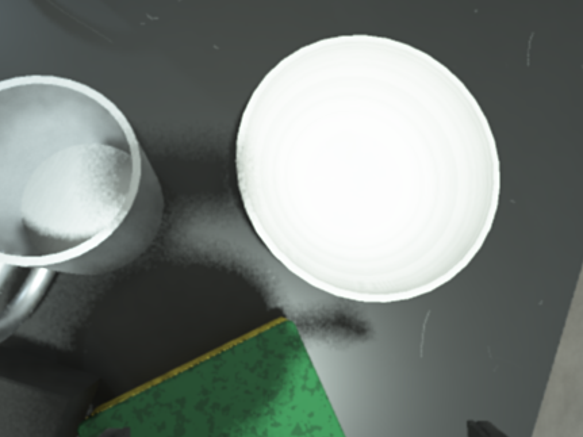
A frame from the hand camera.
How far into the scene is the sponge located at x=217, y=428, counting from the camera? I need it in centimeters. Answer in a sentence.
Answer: Relative to the camera, the sponge located at x=217, y=428 sits at a depth of 21.1 centimetres.
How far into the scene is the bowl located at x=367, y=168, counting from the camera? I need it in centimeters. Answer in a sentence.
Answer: Relative to the camera, the bowl located at x=367, y=168 sits at a depth of 27.1 centimetres.
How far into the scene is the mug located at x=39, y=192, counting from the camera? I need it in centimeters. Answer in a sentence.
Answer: Relative to the camera, the mug located at x=39, y=192 sits at a depth of 24.1 centimetres.
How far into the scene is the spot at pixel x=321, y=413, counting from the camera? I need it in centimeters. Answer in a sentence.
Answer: Relative to the camera, the spot at pixel x=321, y=413 sits at a depth of 21.9 centimetres.
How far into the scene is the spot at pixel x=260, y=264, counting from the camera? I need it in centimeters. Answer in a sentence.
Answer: Relative to the camera, the spot at pixel x=260, y=264 sits at a depth of 25.6 centimetres.
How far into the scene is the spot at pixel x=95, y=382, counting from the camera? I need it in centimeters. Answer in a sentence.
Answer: Relative to the camera, the spot at pixel x=95, y=382 sits at a depth of 22.2 centimetres.
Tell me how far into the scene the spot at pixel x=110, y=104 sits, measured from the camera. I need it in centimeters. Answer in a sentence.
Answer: Relative to the camera, the spot at pixel x=110, y=104 sits at a depth of 18.0 centimetres.
